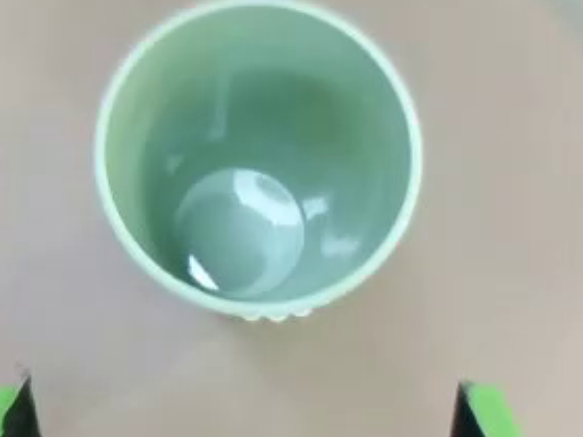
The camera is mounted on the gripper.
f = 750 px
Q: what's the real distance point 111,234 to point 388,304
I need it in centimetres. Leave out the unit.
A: 13.4
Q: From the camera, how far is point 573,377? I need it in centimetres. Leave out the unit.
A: 35.9
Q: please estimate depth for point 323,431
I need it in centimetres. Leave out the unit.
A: 34.4
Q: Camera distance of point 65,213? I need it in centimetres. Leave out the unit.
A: 34.6
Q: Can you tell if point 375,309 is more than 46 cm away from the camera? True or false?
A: False
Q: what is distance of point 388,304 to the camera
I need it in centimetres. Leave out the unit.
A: 35.5
